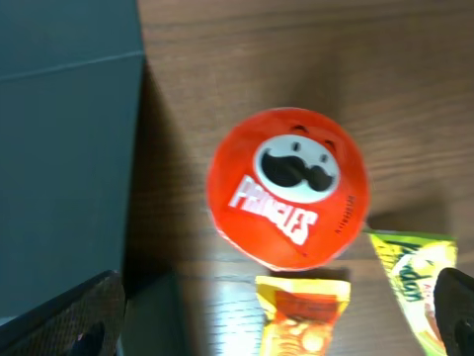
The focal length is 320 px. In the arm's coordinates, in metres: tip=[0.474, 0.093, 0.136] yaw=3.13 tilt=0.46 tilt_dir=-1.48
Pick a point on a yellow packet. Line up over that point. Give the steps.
Yellow packet: pixel (304, 303)
Spot straight below the gripper: (280, 260)
Offset right in the image ≈ 0.014 m
Offset up in the image ≈ -0.049 m
Image right, in the arm's axes = (cos(yaw), sin(yaw)) = (cos(3.13), sin(3.13)) = (-1.000, 0.012)
Image up, in the arm's axes = (-sin(yaw), cos(yaw)) = (-0.012, -1.000)
Move = offset right × image right + offset up × image up = 0.014 × (-1.000, 0.012) + (-0.049) × (-0.012, -1.000) = (-0.013, 0.049) m
New position = tip + move = (0.474, 0.093) + (-0.013, 0.049) = (0.461, 0.142) m
Distance to move = √((-0.013)² + 0.049²) = 0.051 m
Lined up already (within 0.02 m)? 0.051 ≥ 0.02, so no
